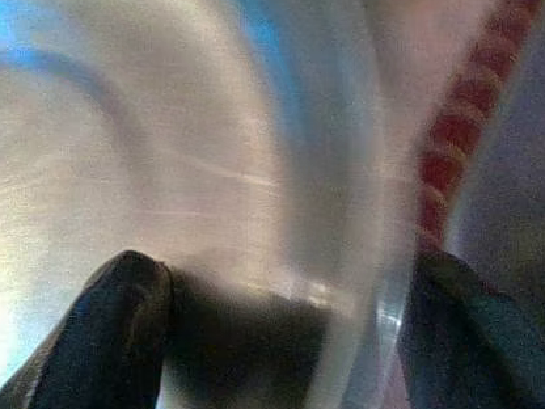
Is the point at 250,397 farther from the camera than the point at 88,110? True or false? false
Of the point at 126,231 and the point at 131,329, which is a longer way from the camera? the point at 126,231
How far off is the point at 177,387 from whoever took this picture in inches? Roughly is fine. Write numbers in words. four inches
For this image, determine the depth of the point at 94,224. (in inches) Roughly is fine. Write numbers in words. four inches
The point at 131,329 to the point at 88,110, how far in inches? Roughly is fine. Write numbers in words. three inches
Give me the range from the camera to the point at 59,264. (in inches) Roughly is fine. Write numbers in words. four inches
